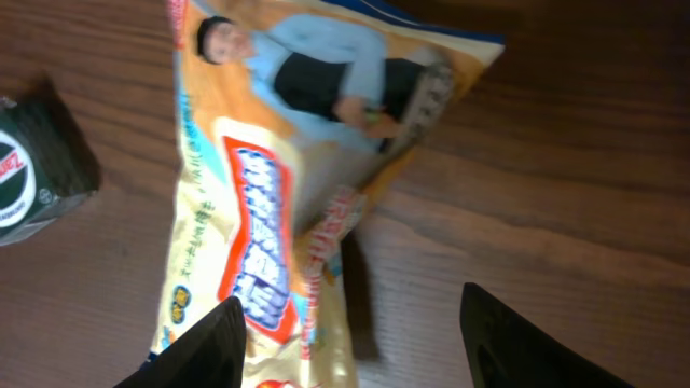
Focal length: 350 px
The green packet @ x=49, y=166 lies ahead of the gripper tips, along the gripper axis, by 0.10 m.
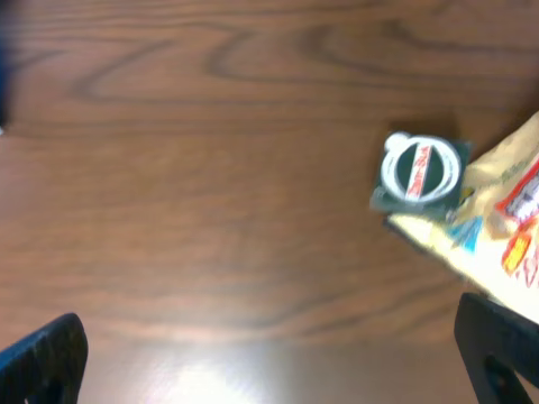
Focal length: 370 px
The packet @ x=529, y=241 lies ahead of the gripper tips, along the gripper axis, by 0.15 m.
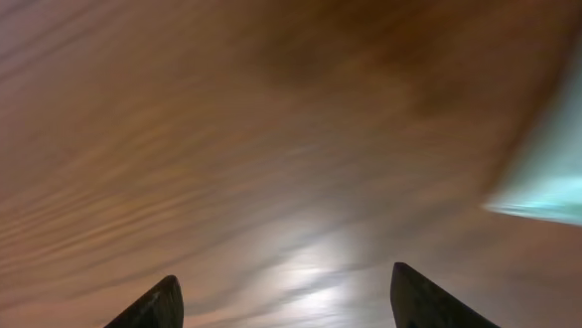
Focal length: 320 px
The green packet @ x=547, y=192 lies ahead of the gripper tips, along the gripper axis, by 0.05 m.
